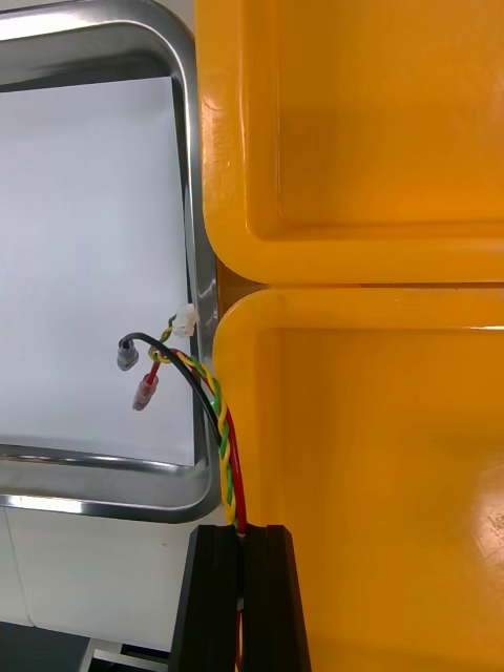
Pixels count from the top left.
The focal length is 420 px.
Figure out whether the spot at pixel (281, 484) or the spot at pixel (303, 112) is nearer the camera.
A. the spot at pixel (303, 112)
B. the spot at pixel (281, 484)
A.

What's the distance to the spot at pixel (249, 273) from the camera position?
A. 33 cm
B. 71 cm
C. 15 cm
C.

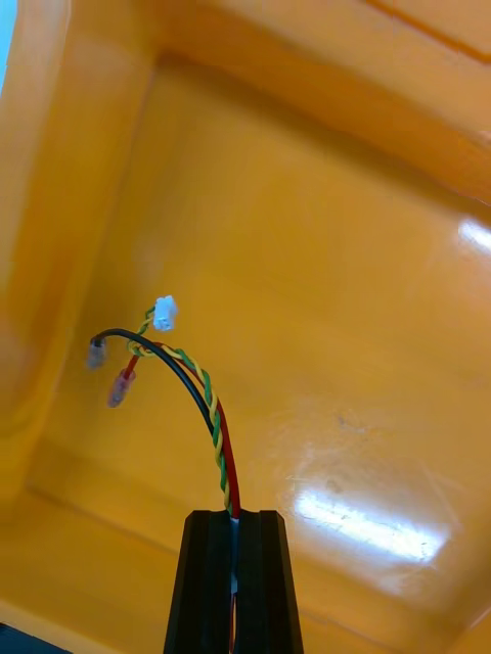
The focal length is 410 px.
Figure out whether the spot at pixel (27, 257) or the spot at pixel (278, 435) is nearer the camera.
A. the spot at pixel (278, 435)
B. the spot at pixel (27, 257)
B.

What's the distance to the spot at pixel (353, 146) from the camera position?
A. 27 cm
B. 17 cm
B.

